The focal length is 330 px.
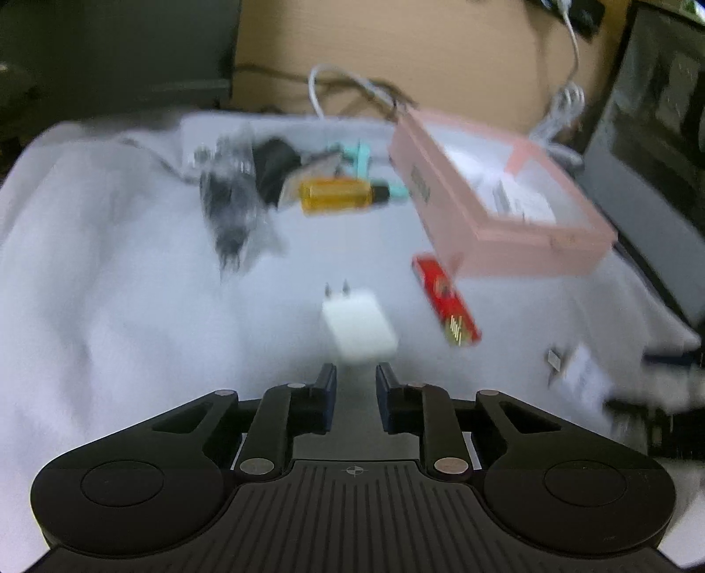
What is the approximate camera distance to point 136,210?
22.6 centimetres

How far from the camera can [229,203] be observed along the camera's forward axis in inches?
8.28

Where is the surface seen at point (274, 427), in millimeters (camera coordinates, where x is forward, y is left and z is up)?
(75, 20, -34)

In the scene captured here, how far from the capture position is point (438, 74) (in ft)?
1.286

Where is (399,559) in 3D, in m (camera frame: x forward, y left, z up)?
(0.037, -0.007, -0.041)

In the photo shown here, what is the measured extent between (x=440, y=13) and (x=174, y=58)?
348 millimetres

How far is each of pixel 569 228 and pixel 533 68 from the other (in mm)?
359

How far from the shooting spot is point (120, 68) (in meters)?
0.189

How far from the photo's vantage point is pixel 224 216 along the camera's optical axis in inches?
8.05

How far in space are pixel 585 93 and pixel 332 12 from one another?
46.7 cm

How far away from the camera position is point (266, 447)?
66mm

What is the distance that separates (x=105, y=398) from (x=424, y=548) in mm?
173

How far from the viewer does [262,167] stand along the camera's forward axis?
9.75 inches

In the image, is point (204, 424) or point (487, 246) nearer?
point (204, 424)

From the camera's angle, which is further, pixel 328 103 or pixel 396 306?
pixel 328 103

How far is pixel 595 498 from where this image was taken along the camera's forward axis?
0.040 meters

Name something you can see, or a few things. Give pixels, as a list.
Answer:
- white charger [359,326]

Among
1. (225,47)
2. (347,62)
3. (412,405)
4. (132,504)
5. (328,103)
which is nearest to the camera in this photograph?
(132,504)
